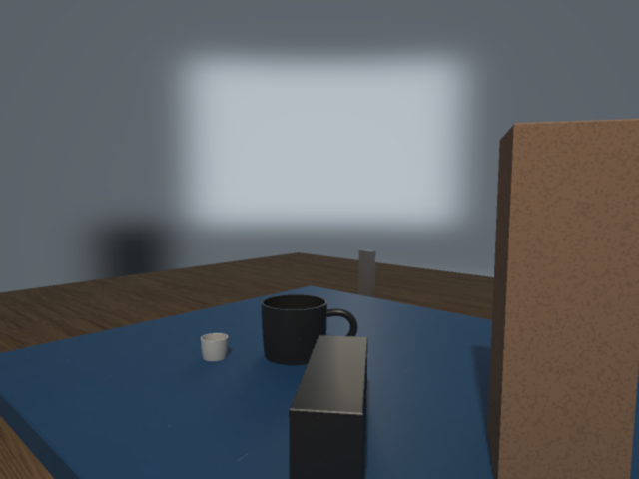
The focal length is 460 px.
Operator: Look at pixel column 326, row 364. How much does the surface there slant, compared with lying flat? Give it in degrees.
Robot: 0
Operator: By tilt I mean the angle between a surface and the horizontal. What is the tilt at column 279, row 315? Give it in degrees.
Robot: 90
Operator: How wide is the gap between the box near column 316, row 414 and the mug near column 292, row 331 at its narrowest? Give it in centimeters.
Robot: 9.1
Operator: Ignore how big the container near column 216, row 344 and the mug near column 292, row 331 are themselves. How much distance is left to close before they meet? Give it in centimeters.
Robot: 4.4
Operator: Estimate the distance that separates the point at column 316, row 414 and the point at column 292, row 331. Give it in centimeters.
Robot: 25.2
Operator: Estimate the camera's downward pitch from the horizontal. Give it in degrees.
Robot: 6
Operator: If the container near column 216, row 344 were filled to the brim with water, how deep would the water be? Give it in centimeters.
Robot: 2.4
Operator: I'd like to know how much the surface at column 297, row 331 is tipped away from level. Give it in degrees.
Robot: 88
